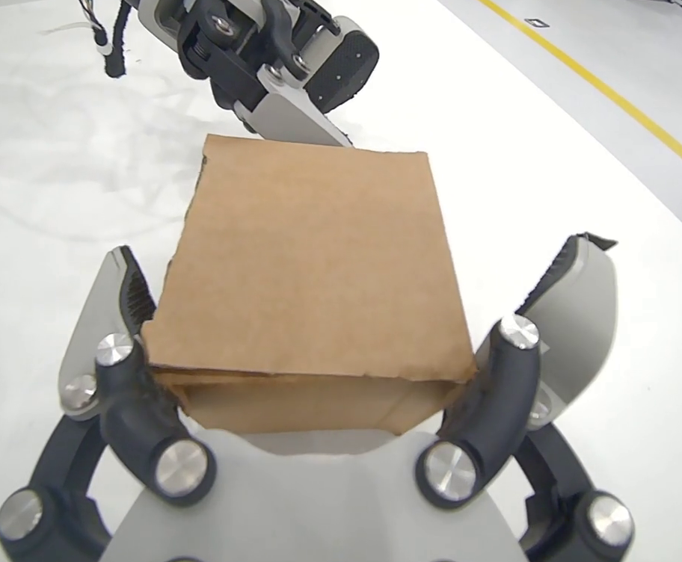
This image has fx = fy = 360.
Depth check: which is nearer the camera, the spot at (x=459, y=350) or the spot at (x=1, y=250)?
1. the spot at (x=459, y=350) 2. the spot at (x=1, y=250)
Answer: 1.
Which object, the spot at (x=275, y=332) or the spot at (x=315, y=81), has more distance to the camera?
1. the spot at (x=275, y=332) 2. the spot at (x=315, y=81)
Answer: 2.
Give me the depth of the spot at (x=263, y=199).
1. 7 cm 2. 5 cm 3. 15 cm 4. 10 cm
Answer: 4.
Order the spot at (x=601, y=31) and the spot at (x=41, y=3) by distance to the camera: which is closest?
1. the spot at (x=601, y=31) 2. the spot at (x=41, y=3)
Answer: 2.
